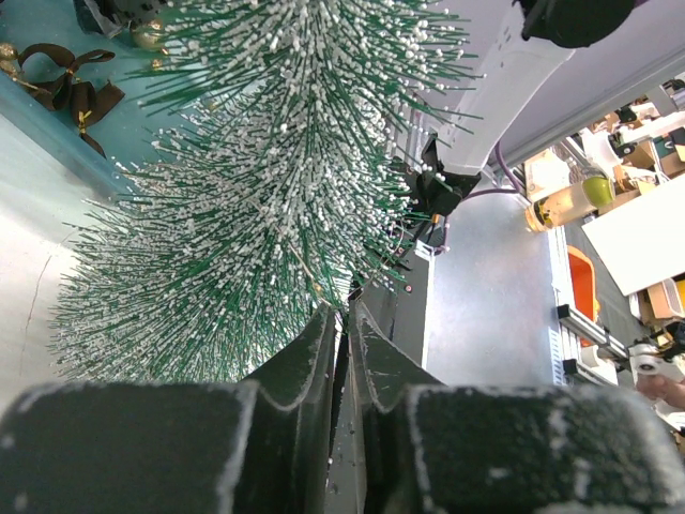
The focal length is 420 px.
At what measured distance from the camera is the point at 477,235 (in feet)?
2.585

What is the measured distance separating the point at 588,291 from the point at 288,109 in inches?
57.61

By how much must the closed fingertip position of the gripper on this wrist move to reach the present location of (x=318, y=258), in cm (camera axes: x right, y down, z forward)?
(-0.9, -1.8, 0.8)

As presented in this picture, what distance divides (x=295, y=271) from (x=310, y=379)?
8.3 centimetres

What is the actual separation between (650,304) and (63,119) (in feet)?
14.366

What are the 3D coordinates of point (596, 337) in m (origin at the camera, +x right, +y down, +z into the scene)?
(0.544, 0.168, 0.902)

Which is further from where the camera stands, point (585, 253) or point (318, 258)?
point (585, 253)

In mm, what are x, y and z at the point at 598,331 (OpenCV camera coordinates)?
(552, 155, 908)

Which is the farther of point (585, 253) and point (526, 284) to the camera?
point (585, 253)

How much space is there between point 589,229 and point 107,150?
12.981 feet

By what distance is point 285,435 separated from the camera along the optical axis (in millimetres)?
47

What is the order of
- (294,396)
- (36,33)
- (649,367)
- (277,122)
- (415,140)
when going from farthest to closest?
(649,367)
(415,140)
(36,33)
(277,122)
(294,396)

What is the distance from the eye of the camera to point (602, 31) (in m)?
0.338

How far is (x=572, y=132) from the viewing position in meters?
0.780

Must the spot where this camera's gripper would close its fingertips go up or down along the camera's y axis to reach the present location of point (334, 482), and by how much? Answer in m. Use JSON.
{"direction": "down", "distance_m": 0.211}

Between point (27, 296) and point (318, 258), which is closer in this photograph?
point (318, 258)

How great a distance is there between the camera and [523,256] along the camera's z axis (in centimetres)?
87.2

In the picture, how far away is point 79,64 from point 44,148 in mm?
106

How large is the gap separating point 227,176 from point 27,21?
0.424 meters

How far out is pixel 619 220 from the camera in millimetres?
3436

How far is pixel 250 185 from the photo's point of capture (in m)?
0.147

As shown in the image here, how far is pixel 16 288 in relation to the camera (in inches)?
12.75

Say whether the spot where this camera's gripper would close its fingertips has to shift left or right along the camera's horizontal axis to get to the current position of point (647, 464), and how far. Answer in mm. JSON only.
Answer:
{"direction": "right", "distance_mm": 24}

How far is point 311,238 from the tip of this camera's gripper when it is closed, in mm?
28

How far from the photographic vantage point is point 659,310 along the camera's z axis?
3.548 meters

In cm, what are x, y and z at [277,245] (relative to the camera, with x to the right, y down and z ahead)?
(-2.5, -0.5, 15.4)

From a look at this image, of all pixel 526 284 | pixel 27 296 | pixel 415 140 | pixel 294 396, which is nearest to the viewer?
pixel 294 396
